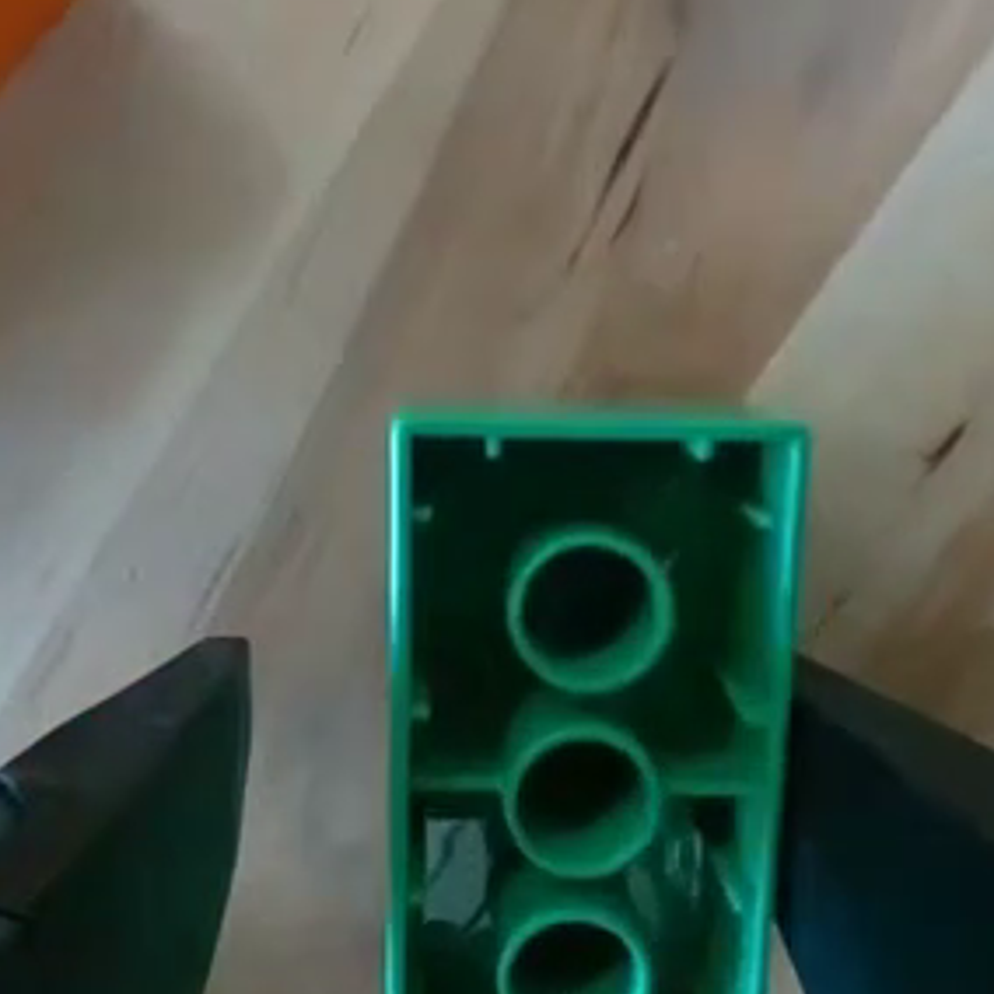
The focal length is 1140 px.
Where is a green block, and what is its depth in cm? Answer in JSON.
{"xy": [596, 530], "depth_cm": 8.5}
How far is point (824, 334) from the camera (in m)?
0.11
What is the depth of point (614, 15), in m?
0.10
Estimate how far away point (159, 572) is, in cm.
11.2
